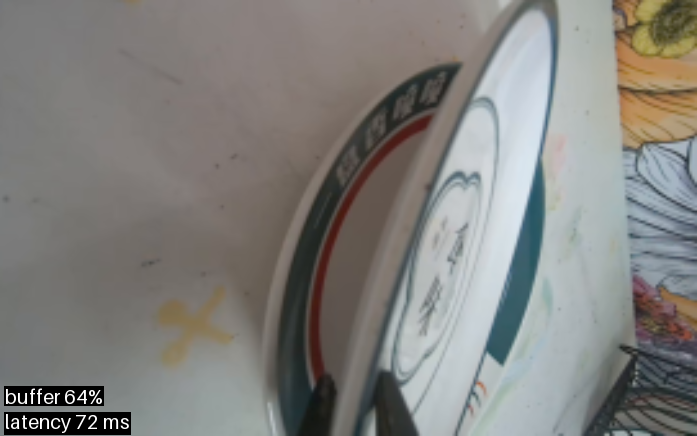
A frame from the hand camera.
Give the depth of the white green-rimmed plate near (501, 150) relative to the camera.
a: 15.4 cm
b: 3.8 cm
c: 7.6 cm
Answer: a
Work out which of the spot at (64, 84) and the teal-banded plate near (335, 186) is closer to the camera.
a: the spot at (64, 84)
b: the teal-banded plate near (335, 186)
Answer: a
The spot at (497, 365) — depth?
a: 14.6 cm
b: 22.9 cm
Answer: b
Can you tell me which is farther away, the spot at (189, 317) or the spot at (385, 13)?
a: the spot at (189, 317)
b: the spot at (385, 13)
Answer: b
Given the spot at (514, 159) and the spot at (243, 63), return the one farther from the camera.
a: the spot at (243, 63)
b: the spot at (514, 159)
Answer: b
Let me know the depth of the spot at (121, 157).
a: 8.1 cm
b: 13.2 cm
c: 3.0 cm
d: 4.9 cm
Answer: a
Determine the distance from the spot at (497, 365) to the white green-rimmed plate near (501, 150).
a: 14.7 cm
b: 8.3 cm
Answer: a
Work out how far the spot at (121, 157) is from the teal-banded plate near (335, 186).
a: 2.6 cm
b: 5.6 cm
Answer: b
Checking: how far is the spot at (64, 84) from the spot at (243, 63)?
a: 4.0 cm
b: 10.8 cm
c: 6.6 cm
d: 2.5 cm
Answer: a
